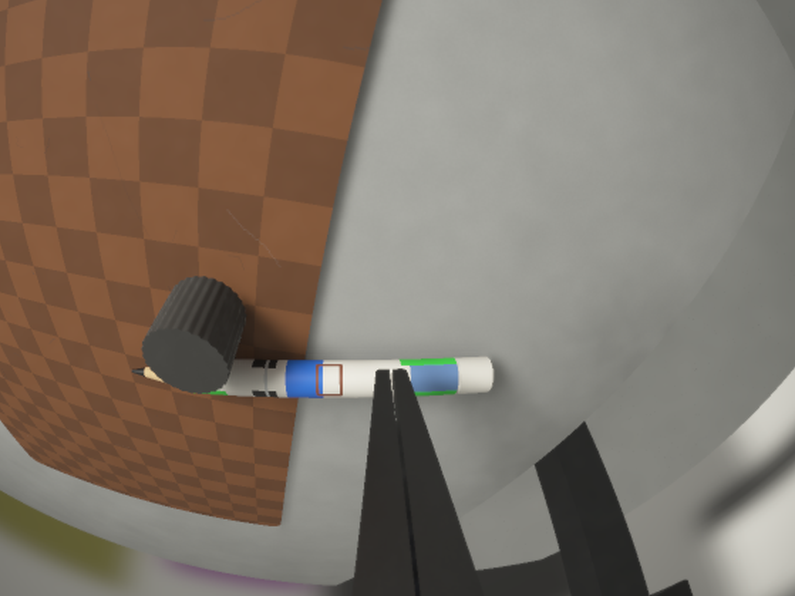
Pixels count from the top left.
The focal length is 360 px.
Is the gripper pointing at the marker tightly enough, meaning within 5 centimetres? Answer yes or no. Yes
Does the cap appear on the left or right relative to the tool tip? Left
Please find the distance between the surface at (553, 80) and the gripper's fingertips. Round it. 10 centimetres
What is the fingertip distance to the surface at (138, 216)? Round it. 9 centimetres
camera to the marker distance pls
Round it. 13 centimetres
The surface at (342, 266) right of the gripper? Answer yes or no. No
